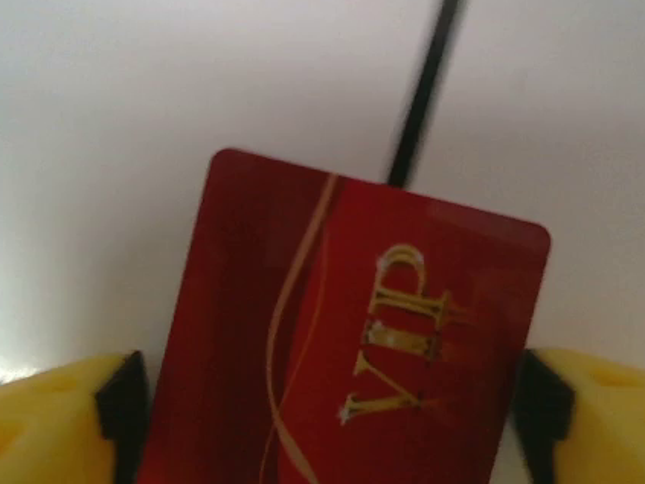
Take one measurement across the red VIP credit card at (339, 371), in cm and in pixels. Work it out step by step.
Real size ≈ 5.2 cm
Edge pixels: (171, 332), (505, 411)
Apparent size = √((505 - 171)² + (411 - 332)²) = 343 px
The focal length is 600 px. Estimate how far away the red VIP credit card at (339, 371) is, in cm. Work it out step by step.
Distance from the camera = focal length × real size / apparent size = 600 × 5.2 / 343 = 9.1 cm
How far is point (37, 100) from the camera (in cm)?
9.4
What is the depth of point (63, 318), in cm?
9.5
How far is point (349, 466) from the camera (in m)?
0.091
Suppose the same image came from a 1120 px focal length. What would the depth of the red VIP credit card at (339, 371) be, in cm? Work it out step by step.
Distance from the camera = focal length × real size / apparent size = 1120 × 5.2 / 343 = 17.0 cm
